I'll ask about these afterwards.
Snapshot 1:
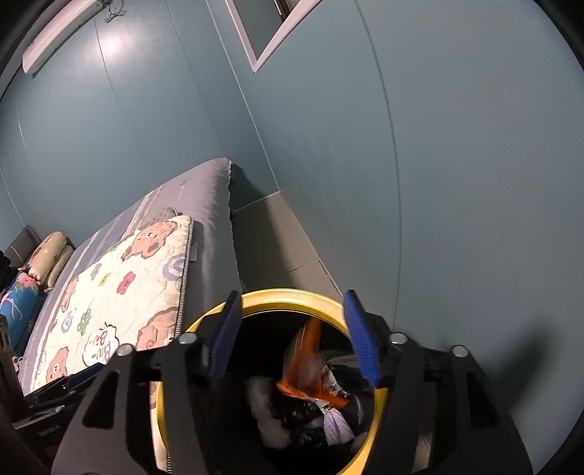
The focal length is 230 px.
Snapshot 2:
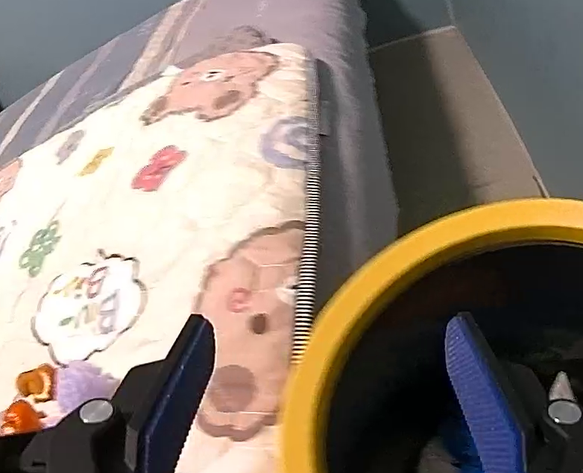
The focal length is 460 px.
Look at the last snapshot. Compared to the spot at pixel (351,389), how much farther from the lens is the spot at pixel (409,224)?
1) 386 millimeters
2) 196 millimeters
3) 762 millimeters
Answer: 3)
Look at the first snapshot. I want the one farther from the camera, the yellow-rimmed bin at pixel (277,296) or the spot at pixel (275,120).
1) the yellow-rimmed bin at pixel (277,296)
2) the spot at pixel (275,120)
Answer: 2)
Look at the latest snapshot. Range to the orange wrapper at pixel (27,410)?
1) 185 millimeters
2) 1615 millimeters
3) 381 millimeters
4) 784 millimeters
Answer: 3)
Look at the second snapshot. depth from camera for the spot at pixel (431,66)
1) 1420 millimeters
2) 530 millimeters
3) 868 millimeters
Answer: 1)
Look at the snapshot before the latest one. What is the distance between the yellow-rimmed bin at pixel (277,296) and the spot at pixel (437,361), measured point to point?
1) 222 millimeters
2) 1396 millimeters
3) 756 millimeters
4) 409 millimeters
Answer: 1)
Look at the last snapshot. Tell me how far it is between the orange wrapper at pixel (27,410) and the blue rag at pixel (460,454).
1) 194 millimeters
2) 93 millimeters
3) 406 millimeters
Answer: 3)
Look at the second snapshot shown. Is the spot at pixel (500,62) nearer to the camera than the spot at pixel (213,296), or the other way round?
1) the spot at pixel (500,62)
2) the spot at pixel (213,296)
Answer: 2)
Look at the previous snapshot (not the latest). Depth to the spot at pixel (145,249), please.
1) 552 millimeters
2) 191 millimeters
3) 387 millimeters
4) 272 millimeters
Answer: 1)
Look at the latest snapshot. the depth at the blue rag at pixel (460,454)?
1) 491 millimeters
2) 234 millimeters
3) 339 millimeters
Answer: 3)
